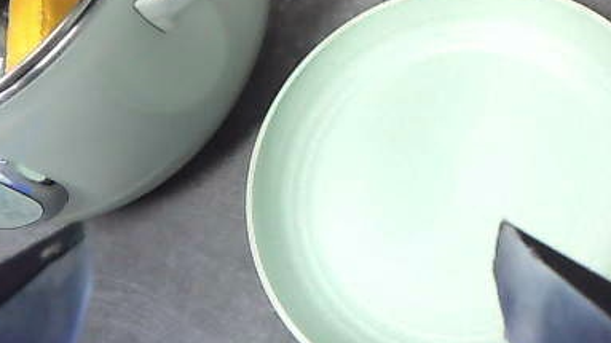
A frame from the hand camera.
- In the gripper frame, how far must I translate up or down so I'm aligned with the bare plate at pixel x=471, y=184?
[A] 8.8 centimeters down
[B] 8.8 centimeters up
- [A]
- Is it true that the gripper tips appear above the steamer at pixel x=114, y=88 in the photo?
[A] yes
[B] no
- [B]
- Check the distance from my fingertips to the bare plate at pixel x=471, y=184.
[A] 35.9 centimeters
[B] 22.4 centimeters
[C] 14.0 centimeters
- [B]
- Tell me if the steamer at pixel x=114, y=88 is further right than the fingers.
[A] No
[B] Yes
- [A]
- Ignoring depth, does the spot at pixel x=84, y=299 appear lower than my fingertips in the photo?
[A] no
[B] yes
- [B]
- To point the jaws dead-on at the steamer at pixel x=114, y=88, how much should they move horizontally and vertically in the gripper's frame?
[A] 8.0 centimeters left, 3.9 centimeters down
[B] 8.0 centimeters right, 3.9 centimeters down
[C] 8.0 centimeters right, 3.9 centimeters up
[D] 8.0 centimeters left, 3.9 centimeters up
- [A]
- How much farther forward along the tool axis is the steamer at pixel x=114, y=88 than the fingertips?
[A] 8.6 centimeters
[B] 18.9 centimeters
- [B]
